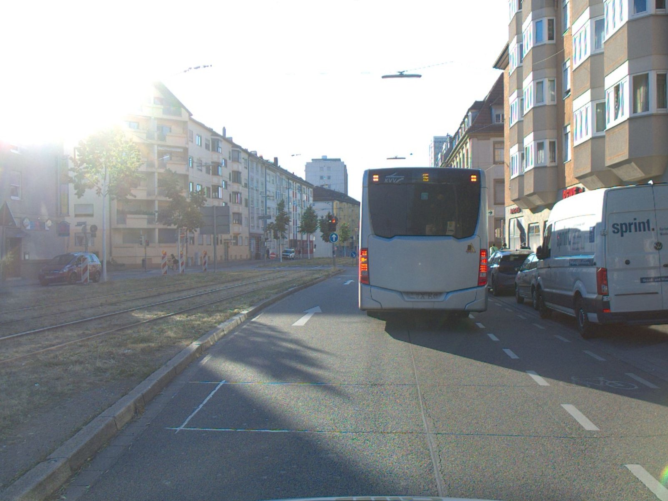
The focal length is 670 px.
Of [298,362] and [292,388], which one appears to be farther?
[298,362]

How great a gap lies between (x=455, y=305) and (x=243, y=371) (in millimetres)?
5419

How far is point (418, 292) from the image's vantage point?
508 inches

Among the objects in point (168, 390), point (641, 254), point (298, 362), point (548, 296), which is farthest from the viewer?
point (548, 296)

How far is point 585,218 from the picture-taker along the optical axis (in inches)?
472

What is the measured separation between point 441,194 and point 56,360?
23.9 feet

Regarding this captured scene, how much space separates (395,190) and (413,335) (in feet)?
8.72

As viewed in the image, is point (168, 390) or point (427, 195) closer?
point (168, 390)

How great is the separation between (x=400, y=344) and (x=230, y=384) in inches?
161

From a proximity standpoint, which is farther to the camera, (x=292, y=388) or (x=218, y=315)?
(x=218, y=315)

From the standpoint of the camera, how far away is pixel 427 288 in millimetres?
12850

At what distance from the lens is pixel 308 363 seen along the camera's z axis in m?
9.41

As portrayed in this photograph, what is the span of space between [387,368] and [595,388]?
2.61 metres

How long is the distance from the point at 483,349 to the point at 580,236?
3153 mm

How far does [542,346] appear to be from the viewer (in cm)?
1104

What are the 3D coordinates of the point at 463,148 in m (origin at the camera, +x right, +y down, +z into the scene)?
(13.06, -9.88, 67.79)

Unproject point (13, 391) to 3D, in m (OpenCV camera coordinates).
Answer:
(-3.31, 1.39, 7.08)

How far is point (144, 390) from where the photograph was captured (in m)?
6.95

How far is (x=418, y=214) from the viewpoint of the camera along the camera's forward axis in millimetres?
12880

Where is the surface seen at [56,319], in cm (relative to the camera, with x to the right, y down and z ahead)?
(-637, 151, 1568)

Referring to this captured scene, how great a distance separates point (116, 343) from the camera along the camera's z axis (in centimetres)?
1059

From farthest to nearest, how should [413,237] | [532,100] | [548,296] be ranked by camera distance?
[532,100] > [548,296] > [413,237]

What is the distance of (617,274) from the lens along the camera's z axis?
10615mm
